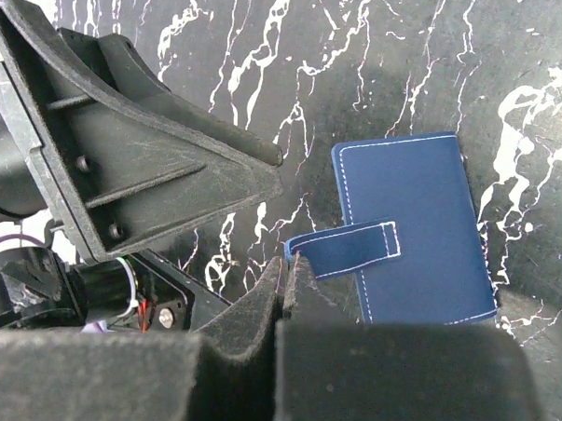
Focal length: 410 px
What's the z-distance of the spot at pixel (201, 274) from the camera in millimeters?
379
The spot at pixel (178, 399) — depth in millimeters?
33
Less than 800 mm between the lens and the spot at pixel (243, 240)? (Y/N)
Y
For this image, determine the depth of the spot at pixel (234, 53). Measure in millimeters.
337
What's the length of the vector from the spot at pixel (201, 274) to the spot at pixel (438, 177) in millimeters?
243
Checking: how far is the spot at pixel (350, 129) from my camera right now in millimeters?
272
